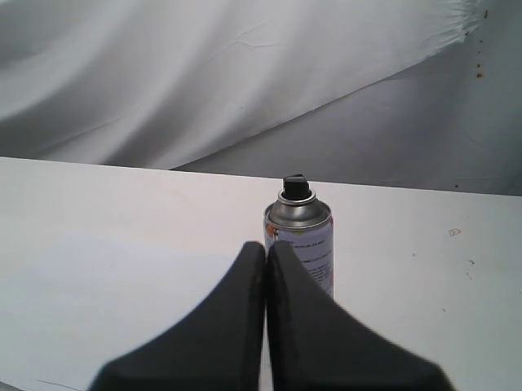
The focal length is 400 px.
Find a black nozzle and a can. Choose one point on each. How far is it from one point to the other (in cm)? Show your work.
Black nozzle: at (296, 187), depth: about 33.5 cm
Can: at (298, 219), depth: about 32.4 cm
Difference across the image: about 2.5 cm
Depth difference = 33.5 - 32.4 = 1.1 cm
Distance = sqrt(difference across the image^2 + depth difference^2) = sqrt(2.5^2 + 1.1^2) = 2.7 cm
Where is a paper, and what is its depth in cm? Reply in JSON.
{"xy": [96, 297], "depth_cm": 46.0}
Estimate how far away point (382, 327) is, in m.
0.393
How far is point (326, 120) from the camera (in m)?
0.960
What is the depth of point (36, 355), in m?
0.384
